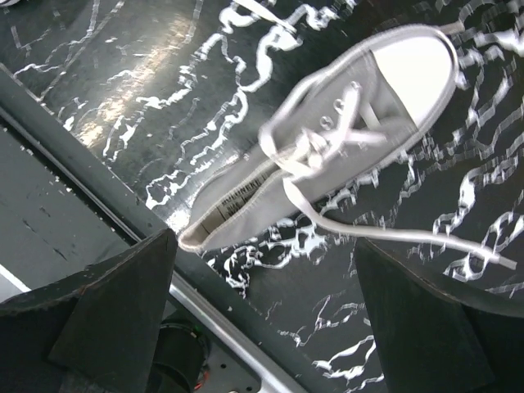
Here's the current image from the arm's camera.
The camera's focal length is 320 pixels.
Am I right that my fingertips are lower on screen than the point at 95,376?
No.

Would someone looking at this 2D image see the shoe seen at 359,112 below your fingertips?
No.

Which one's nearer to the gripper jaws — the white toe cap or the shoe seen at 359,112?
The shoe.

